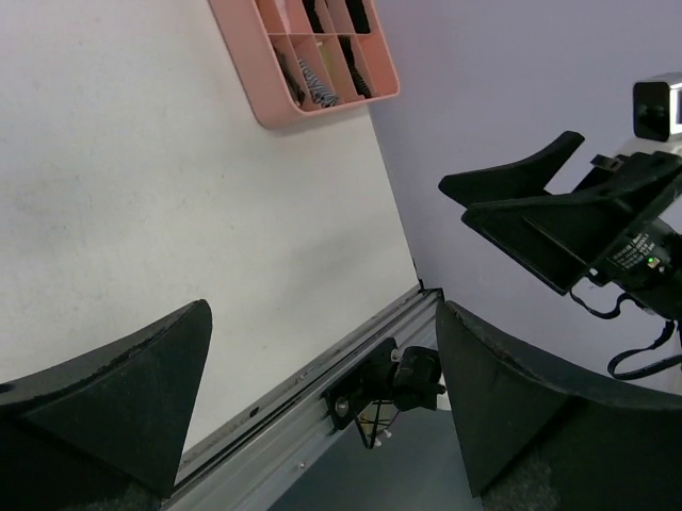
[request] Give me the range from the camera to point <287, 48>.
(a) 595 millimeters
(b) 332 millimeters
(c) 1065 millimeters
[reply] a
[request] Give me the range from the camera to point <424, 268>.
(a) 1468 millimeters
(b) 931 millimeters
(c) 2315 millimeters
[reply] b
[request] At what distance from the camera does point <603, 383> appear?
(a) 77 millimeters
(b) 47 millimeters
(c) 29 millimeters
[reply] a
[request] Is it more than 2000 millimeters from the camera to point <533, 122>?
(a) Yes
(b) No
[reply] b
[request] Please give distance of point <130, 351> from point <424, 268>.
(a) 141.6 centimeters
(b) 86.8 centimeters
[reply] b
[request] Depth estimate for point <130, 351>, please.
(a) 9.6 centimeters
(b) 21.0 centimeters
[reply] a
